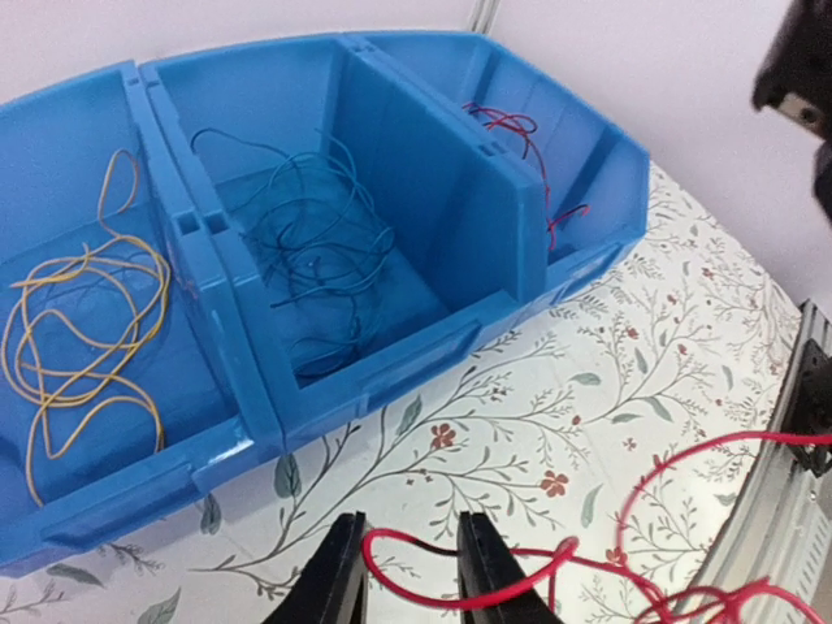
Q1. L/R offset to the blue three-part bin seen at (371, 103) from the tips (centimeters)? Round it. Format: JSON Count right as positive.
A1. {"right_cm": -3}

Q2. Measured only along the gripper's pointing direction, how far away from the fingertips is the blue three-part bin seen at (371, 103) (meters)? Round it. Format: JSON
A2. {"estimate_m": 0.25}

